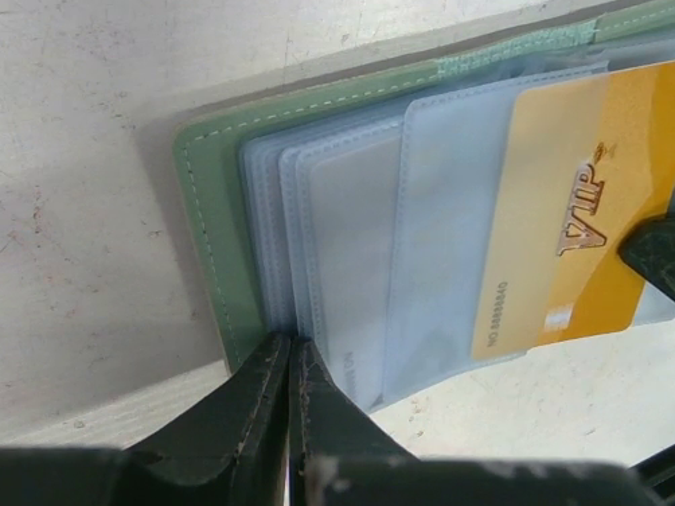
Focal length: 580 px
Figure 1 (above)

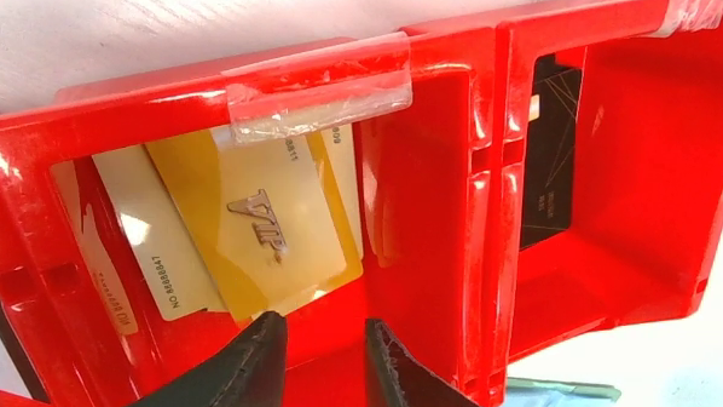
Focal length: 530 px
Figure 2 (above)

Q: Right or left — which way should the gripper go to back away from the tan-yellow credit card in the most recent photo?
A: Right.
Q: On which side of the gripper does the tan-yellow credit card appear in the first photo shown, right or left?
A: Right.
